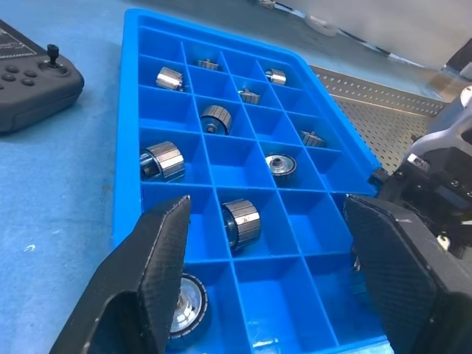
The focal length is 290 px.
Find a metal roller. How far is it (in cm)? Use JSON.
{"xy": [241, 217], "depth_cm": 19.6}
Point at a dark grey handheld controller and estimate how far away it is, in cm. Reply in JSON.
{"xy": [41, 82], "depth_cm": 22.1}
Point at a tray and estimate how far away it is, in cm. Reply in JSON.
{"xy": [281, 295], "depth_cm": 20.0}
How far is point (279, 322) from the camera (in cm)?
18.6
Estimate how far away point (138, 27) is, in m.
0.295
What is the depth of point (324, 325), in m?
0.169
